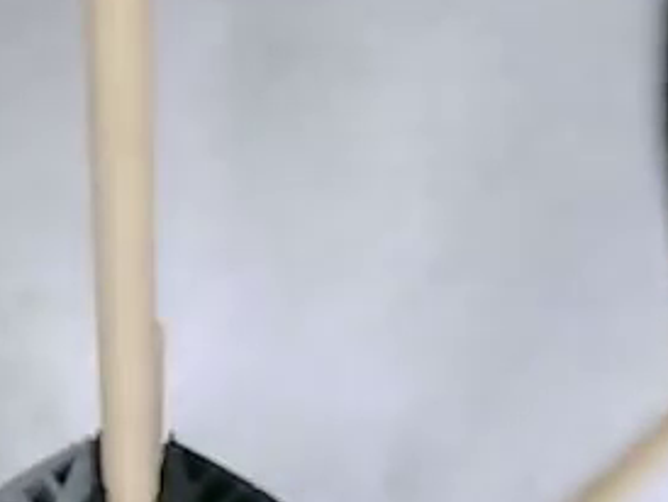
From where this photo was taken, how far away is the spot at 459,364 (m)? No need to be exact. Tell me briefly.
It's roughly 0.20 metres from the lens.
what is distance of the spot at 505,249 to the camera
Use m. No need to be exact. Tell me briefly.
That's 0.19 metres.
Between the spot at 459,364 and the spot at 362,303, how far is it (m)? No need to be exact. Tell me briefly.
~0.02 metres
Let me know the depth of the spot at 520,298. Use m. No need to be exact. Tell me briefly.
Estimated at 0.20 metres.
